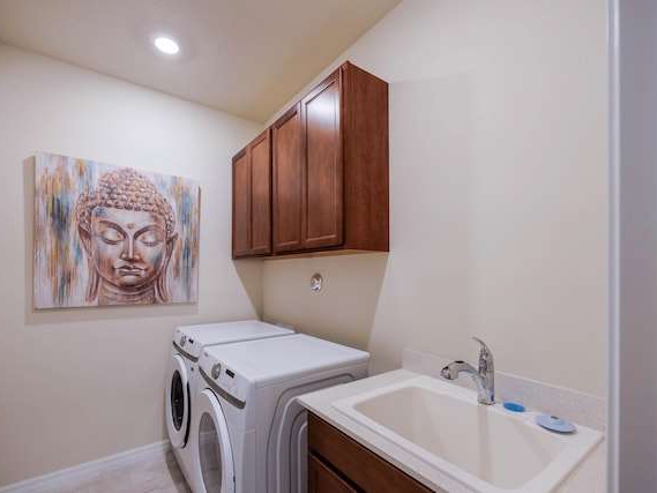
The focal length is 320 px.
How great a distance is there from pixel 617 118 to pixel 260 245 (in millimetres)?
2012

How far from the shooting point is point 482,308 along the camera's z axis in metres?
1.28

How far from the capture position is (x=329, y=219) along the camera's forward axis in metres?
1.56

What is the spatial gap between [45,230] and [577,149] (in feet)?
8.71

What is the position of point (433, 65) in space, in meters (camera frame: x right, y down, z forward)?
(0.48, -0.83, 1.50)

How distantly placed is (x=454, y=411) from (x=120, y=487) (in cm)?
203

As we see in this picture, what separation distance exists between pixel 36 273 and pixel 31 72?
4.02 feet

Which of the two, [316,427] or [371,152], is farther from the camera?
[371,152]

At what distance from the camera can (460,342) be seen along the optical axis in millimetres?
1348

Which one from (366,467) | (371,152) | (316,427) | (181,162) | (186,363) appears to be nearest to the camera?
(366,467)

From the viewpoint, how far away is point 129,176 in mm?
2189

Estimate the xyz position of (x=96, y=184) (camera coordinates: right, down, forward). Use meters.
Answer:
(-1.52, -0.41, 2.07)

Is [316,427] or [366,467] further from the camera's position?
[316,427]

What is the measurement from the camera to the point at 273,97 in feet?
8.12

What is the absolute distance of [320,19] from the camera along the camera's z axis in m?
1.73

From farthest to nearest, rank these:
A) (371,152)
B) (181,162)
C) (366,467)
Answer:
(181,162), (371,152), (366,467)

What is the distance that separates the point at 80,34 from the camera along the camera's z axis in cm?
178

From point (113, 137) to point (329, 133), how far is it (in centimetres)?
161

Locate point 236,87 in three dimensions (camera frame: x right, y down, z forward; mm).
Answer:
(-671, -1153, 2322)

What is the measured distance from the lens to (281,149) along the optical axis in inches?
77.9

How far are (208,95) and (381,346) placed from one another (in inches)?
85.8

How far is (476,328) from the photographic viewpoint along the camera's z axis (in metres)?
1.30

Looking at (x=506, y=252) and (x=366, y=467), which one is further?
(x=506, y=252)
